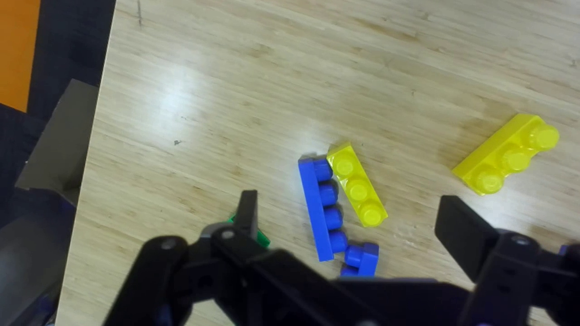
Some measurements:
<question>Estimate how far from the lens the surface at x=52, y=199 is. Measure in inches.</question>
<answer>67.3 in.</answer>
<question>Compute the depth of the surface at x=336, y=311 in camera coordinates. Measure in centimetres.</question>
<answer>7.3 cm.</answer>
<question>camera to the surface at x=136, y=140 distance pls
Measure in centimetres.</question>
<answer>46.3 cm.</answer>
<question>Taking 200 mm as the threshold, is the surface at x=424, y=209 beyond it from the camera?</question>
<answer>Yep.</answer>
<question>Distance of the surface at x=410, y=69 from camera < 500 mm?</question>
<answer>Yep.</answer>
